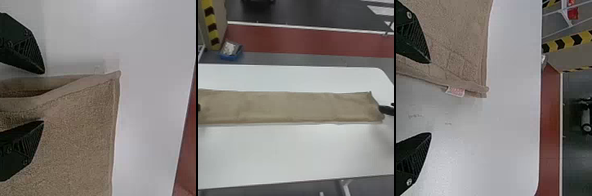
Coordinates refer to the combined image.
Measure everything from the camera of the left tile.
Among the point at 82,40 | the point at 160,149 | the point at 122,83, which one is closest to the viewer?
the point at 82,40

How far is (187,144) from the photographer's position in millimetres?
2260

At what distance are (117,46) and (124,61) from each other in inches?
1.02

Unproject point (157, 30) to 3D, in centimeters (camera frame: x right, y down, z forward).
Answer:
(9.1, -10.3, 26.5)

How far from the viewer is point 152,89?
0.299m

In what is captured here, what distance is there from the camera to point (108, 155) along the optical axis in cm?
29.1

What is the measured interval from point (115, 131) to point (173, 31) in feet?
0.618

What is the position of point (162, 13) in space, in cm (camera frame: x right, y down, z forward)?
(9.8, -12.7, 26.0)

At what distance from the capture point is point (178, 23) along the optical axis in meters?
0.283

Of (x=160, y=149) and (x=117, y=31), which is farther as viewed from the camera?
(x=160, y=149)

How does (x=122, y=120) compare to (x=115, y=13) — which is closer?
(x=115, y=13)

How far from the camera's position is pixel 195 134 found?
229.6 centimetres

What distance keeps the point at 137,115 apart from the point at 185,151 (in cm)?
236.8

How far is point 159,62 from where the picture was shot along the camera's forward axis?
0.288m

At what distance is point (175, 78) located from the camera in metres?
0.322

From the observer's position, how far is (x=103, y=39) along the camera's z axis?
224 millimetres

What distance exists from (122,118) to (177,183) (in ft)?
8.777
